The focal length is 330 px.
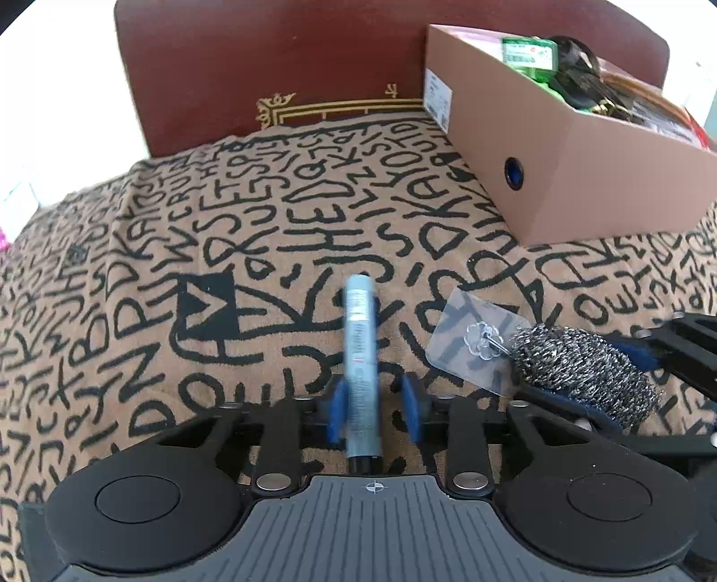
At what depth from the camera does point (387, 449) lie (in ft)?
0.463

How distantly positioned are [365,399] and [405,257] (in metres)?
0.109

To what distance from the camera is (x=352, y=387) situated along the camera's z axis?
5.48 inches

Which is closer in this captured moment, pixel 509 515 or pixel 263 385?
pixel 509 515

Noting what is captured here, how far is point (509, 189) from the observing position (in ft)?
0.755

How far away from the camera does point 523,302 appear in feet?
0.645

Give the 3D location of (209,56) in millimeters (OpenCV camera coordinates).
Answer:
(-179, -276, 263)

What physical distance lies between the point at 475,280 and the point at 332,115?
0.947 ft

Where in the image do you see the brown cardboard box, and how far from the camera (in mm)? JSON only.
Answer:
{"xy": [574, 179], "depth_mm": 178}

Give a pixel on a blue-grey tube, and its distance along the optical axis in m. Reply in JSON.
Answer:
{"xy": [361, 358], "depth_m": 0.152}

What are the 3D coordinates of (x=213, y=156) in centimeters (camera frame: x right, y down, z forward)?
(-16.9, -16.0, 30.8)

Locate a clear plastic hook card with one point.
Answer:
[477, 340]

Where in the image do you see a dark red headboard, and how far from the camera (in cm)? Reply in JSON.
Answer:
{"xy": [269, 67], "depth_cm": 29.6}

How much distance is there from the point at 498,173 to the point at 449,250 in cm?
8.7

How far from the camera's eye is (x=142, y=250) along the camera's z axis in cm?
21.9

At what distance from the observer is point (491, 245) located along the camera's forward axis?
0.227 m

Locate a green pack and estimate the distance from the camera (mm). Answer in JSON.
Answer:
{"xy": [529, 54], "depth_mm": 169}

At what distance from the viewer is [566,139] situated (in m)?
0.153

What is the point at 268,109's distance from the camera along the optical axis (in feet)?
1.104

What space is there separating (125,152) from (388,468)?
0.473 m

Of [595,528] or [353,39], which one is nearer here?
[595,528]

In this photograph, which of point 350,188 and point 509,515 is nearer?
point 509,515

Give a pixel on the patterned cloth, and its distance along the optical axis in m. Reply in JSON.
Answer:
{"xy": [179, 233], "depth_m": 0.230}
